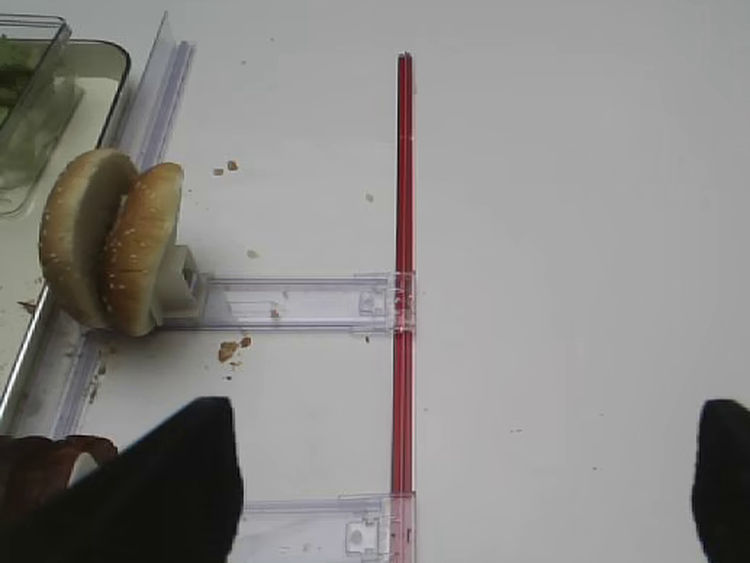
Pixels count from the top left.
required lateral move for the dark reddish-brown ridged meat patties @ (45, 463): Left.
the thin red strip @ (402, 296) L/R: Left.
the dark reddish-brown ridged meat patties @ (45, 463) distance from viewpoint: 28.1 centimeters.
the dark reddish-brown ridged meat patties @ (45, 463) up/down from approach axis (gripper frame): 10.4 centimeters down.
